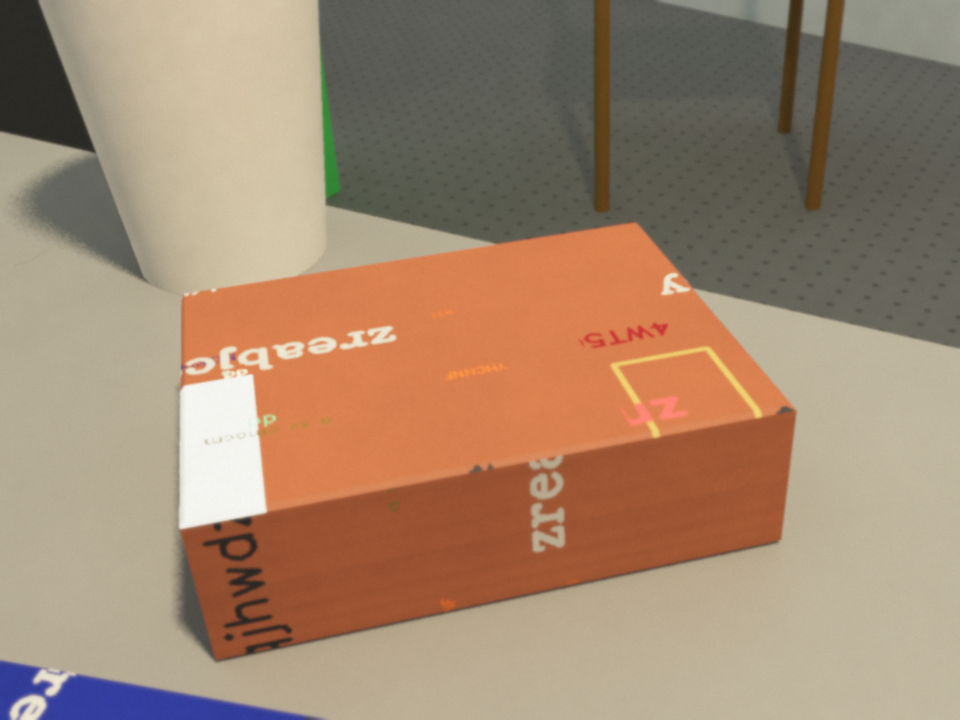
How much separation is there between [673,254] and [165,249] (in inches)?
64.20

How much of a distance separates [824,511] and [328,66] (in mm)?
2824

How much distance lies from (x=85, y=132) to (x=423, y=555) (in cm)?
166.2

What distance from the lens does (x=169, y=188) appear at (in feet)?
0.819

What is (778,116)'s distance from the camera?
7.717 ft

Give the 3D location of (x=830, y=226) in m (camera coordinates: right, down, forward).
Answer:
(0.614, -0.234, 1.888)

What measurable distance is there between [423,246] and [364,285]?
0.079 metres

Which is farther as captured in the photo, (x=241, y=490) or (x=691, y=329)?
(x=691, y=329)

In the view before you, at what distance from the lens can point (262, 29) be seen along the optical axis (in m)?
0.236

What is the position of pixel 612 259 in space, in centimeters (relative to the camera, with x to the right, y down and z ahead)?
(2.6, -2.0, 21.1)

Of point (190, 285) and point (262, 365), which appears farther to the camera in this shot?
point (190, 285)

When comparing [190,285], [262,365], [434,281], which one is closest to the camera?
[262,365]

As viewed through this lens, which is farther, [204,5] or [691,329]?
[204,5]

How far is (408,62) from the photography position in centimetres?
284.3

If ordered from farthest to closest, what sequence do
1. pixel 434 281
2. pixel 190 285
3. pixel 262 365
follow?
pixel 190 285 → pixel 434 281 → pixel 262 365

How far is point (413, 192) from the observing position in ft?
6.957

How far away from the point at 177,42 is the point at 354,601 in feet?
0.425

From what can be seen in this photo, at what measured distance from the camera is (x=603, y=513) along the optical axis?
0.169 m

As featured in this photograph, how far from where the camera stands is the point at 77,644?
172 mm

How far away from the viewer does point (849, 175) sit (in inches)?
81.35

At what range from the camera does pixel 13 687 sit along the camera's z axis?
0.125m

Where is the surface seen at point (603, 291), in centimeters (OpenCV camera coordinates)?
(2.3, -1.3, 20.1)

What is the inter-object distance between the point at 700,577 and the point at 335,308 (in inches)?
3.21
